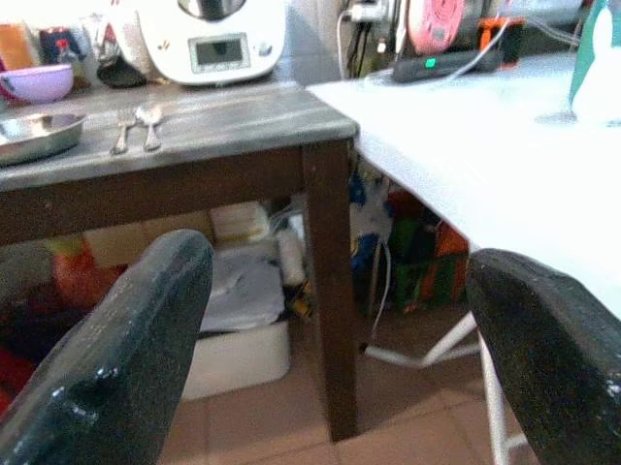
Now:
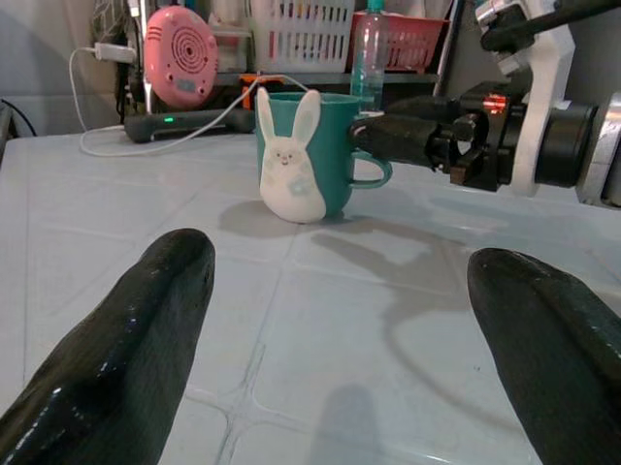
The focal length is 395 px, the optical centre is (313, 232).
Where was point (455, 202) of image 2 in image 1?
out of view
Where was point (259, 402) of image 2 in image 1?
out of view
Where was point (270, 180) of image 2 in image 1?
[592, 87]
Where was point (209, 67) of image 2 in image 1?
[456, 14]
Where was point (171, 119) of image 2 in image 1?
[432, 62]
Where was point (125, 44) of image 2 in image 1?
[376, 3]
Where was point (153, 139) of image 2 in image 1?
[415, 80]
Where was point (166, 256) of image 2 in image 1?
on the gripper
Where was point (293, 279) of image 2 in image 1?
out of view
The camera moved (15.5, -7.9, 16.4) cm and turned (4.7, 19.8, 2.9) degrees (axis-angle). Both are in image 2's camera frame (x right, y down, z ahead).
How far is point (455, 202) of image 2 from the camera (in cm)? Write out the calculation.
In image 1: out of view, so can't triangulate
Depth ≈ 38.3 cm
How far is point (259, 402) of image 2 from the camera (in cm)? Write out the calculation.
In image 1: out of view, so can't triangulate
Depth ≈ 16.3 cm
